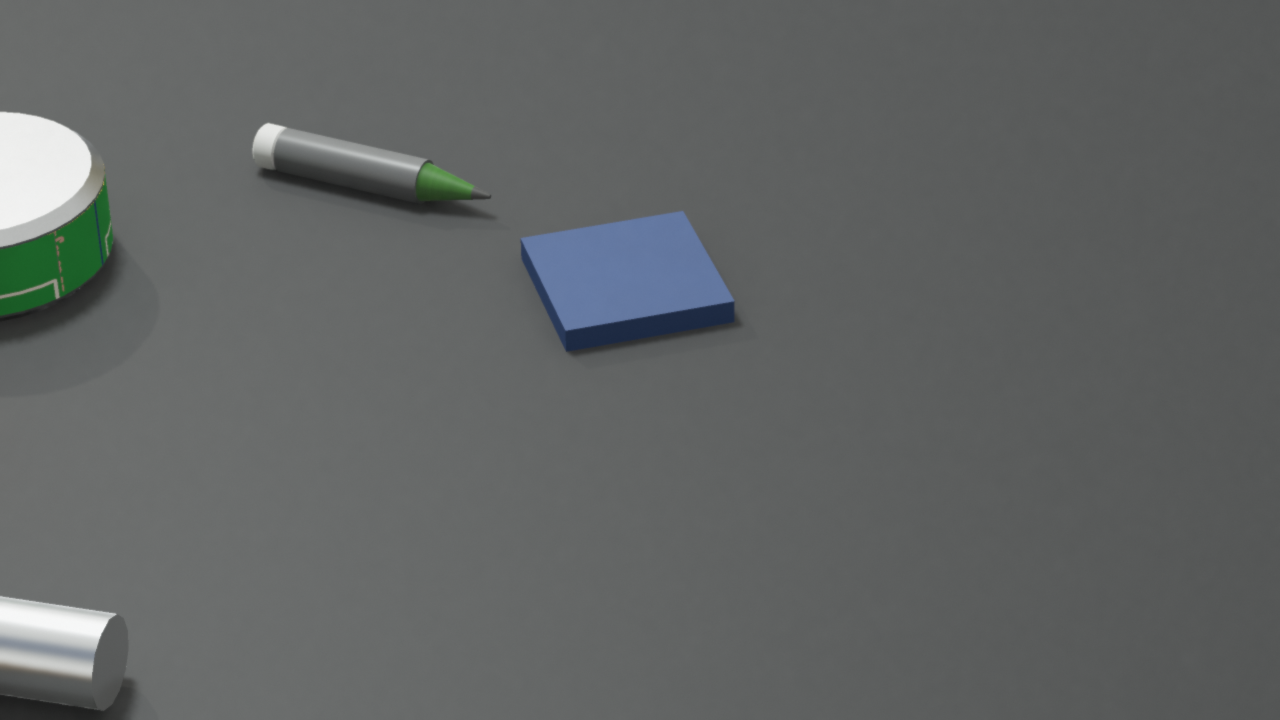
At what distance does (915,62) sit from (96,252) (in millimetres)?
317

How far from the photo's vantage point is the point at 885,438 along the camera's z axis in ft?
3.150

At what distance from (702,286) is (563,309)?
0.155 ft

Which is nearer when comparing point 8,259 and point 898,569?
point 898,569

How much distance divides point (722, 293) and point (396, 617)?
18.2cm

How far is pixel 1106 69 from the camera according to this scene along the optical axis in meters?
1.145

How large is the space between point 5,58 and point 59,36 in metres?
0.024

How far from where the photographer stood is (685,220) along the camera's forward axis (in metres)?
1.048

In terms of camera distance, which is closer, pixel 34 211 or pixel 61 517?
pixel 61 517

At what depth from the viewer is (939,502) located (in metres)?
0.934

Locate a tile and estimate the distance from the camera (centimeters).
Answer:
(626,281), 101.8 centimeters

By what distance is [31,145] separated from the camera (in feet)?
3.413

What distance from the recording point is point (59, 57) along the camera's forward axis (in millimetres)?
1160

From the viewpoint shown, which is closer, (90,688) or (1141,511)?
(90,688)

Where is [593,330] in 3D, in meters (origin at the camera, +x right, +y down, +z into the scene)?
(-0.015, -0.010, 0.998)

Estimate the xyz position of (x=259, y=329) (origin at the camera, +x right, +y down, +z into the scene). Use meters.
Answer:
(-0.124, -0.010, 1.012)

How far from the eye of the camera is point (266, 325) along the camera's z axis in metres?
1.014

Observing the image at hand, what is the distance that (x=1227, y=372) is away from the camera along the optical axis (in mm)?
987
